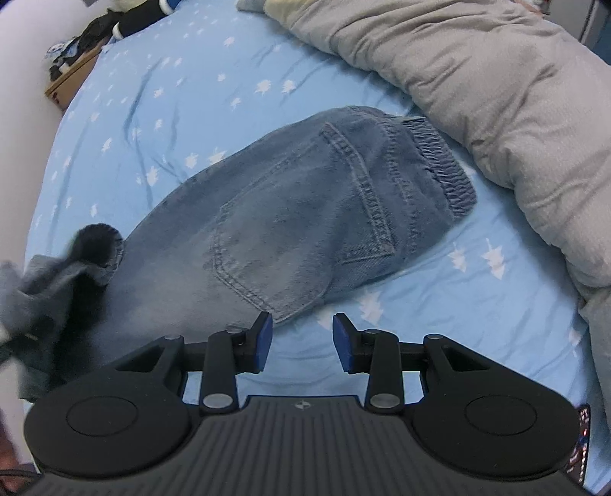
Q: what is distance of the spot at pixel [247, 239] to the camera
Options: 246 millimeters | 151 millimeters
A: 246 millimeters
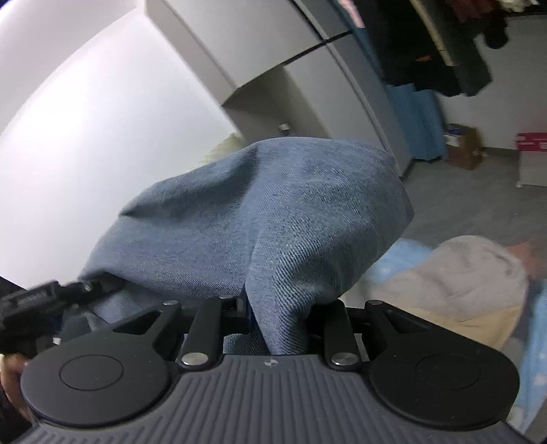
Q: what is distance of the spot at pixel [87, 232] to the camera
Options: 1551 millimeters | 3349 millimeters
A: 1551 millimeters
